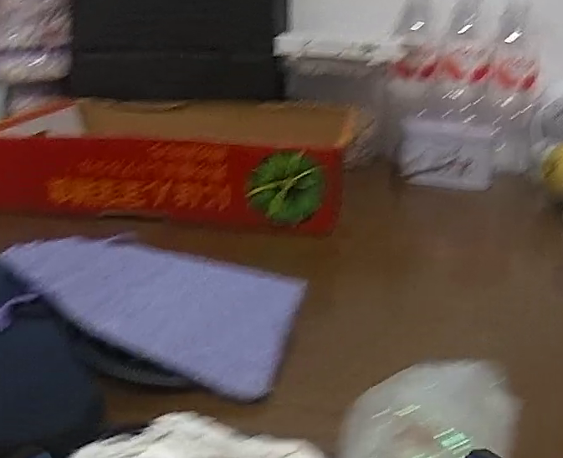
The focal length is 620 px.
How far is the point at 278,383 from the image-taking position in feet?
0.938

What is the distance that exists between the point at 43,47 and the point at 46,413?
0.607 m

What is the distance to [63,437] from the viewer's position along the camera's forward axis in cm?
21.2

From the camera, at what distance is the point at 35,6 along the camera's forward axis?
2.251 ft

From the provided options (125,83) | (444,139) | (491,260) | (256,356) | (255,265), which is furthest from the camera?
(125,83)

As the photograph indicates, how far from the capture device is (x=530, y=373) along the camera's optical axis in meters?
0.305

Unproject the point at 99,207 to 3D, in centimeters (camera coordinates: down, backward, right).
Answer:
(-2.0, -50.1, -15.0)

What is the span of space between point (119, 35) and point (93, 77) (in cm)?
6.0

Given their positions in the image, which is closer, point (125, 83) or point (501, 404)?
point (501, 404)

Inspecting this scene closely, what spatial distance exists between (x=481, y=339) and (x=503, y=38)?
504mm

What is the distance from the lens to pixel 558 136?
0.694 m

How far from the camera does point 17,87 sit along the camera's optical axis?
0.727 m

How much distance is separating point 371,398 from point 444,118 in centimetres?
58.5

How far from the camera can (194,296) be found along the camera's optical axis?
1.041 ft

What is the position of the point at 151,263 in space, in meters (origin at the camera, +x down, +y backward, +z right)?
(0.018, -0.339, -0.071)

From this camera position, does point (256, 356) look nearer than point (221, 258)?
Yes

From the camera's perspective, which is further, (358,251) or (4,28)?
(4,28)

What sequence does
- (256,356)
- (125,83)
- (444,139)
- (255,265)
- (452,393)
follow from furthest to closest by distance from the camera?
(125,83) > (444,139) > (255,265) > (256,356) > (452,393)

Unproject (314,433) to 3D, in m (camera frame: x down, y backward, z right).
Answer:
(0.085, -0.252, 0.014)

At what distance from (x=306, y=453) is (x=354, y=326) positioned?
0.130 metres

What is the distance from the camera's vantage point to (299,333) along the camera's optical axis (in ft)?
1.104

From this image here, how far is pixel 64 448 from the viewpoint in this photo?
0.697 ft

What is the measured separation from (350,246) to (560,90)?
404 millimetres
